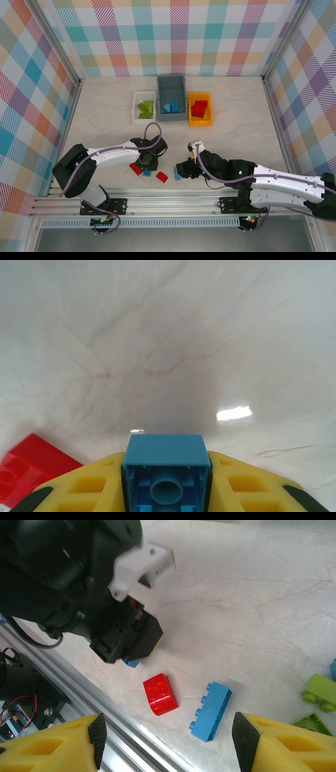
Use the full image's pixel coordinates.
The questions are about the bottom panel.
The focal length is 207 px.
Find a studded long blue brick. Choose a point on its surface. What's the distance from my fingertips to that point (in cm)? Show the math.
Where the fingertips would meet: at (169, 724), depth ≈ 9.3 cm
Studded long blue brick: at (211, 710), depth ≈ 22.4 cm
Forward = object depth − fingertip depth = 22.4 − 9.3 = 13.1 cm
Right of the fingertips ≈ 4.8 cm
Down from the fingertips ≈ 3.5 cm
Total distance = √(forward² + right² + down²) = √(13.1² + 4.8² + 3.5²) = 14.4 cm
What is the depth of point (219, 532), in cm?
34.5
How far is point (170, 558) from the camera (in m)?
0.214
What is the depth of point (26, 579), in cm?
13.0
